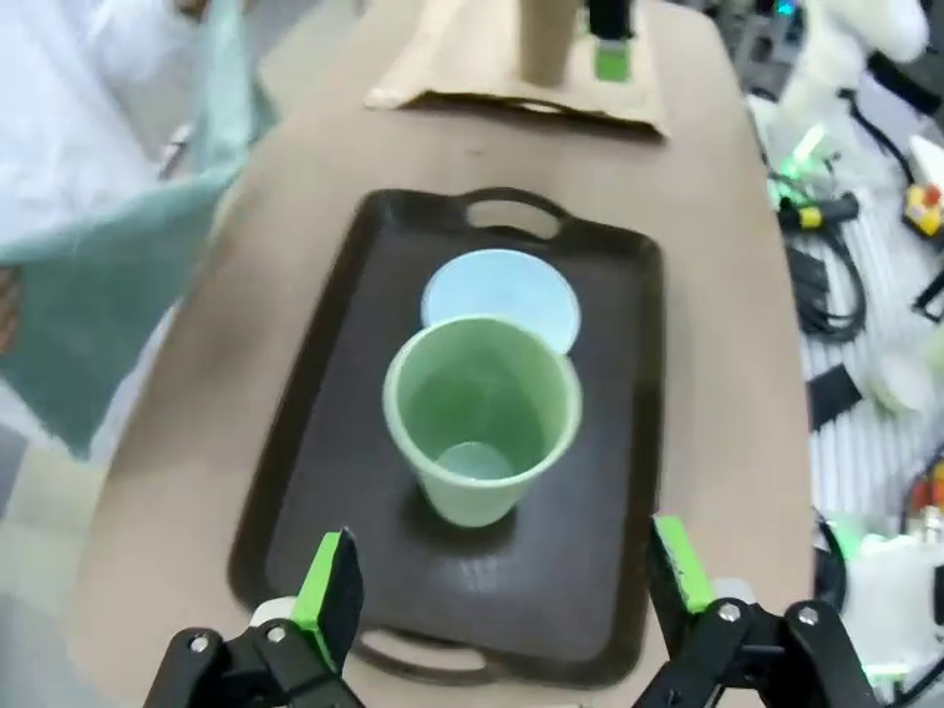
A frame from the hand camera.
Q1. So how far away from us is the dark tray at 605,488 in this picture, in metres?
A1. roughly 0.389 m

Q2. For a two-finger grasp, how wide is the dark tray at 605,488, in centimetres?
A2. roughly 28.7 cm

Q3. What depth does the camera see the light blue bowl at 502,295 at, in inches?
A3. roughly 15.7 in

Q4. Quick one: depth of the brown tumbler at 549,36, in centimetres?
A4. roughly 54.1 cm

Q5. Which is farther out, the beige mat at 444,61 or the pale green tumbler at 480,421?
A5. the beige mat

